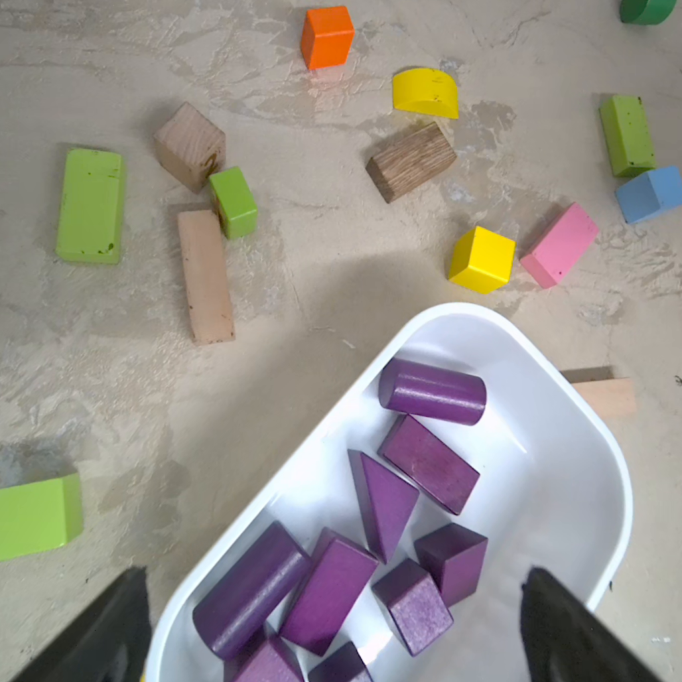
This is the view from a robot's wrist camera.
Which edge should a side-to-side scan start from, left or right, if the block at [38, 517] is meant to come after the cylinder at [418, 389]?
Answer:
Right.
Turn this photo 90° to the right: does the block at [38, 517] end up below or above the cylinder at [418, 389]?
Answer:
Above.
Which has less clearance from the photo's bottom edge, the cylinder at [418, 389] or the block at [38, 517]?
Answer:
The block.
